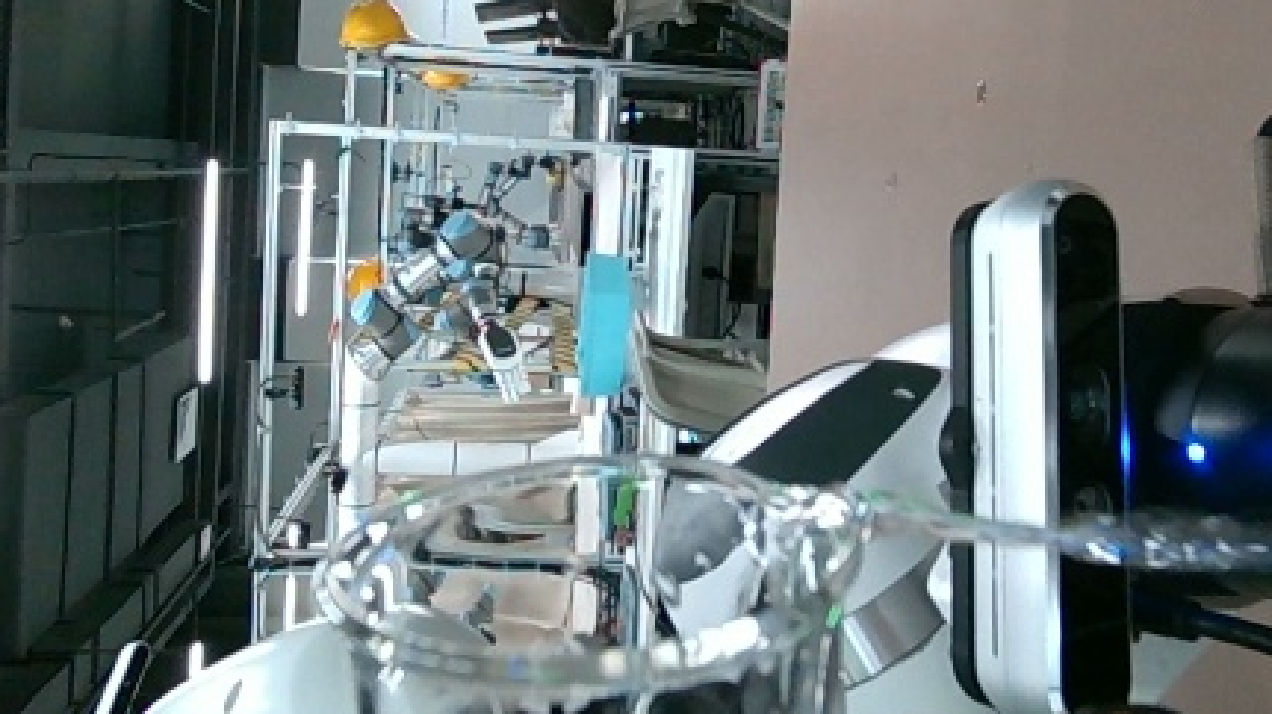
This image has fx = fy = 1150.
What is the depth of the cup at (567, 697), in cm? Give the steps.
Real size ≈ 4.6 cm
Edge pixels: (361, 697), (842, 697)
Size in the image = 842 - 361 = 481 px
Distance = focal length · real size / size in the image = 1150 · 4.6 / 481 = 11.0 cm
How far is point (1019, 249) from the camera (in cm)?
22.9
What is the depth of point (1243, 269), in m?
0.51
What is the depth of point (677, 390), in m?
1.95
